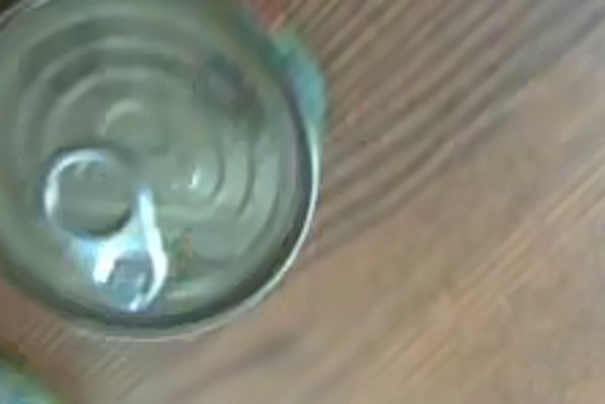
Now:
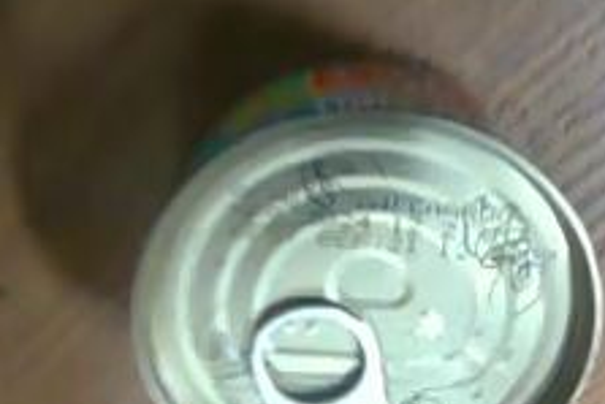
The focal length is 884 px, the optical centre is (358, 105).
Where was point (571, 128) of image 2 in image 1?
[435, 35]
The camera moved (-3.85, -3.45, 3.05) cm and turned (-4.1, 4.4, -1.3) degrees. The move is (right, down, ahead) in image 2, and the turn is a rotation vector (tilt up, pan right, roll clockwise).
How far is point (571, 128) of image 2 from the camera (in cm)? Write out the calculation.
Same point in image 1: (435, 35)
Lens distortion: small
Corrected for the turn = (435, 35) rotated by (4.1, -4.4, 1.3) degrees = (370, -28)
Shift in x = 370 - 571 = -201 px
Pixels from centre = 370 - 358 = 12 px
Depth = (focal length * move right - pixels from centre * move ahead) / shift = (884 * (-3.85) - 12 * 3.05) / (-201) = (-3403.4 - 36.6) / (-201) = -3440 / (-201) = 17.1 cm
